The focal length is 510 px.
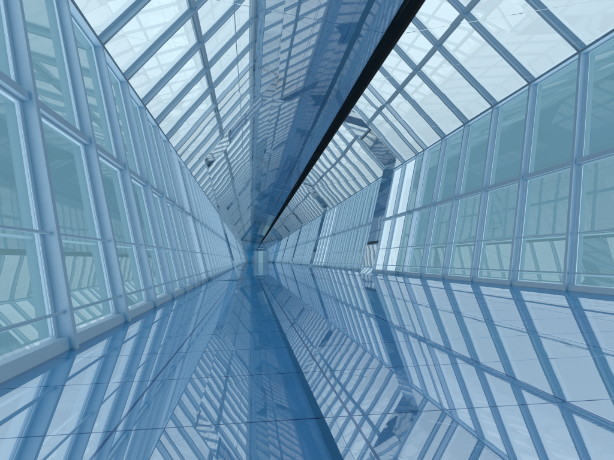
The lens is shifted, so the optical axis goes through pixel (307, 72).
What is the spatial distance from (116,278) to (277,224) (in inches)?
1644

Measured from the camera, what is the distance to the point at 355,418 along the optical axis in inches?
86.2

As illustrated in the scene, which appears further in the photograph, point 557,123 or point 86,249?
point 557,123

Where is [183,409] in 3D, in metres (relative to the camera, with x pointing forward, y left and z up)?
(2.40, 0.58, -1.60)

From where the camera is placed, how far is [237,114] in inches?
487

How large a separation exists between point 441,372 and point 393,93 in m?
7.38

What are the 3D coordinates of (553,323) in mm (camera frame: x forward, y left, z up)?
(4847, -2356, -2406)

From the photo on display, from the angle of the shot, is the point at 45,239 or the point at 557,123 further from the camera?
the point at 557,123

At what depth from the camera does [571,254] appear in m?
8.94

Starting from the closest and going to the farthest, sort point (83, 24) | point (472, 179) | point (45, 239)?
point (45, 239)
point (83, 24)
point (472, 179)

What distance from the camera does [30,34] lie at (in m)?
33.6

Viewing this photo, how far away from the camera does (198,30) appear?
8020 mm

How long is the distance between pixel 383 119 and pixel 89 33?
22.8ft

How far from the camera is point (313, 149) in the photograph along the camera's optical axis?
14.5m

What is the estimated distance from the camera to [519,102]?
3917 cm

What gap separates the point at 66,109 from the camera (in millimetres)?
28003

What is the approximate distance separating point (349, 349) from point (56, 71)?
3106 centimetres

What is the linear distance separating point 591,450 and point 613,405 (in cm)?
64

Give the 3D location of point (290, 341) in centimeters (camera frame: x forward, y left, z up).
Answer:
(427, 14, -227)

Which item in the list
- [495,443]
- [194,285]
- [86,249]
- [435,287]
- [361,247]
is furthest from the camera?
[361,247]

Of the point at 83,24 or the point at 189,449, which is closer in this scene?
the point at 189,449

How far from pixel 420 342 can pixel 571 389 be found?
5.36ft

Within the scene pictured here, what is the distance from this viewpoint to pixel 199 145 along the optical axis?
16754mm
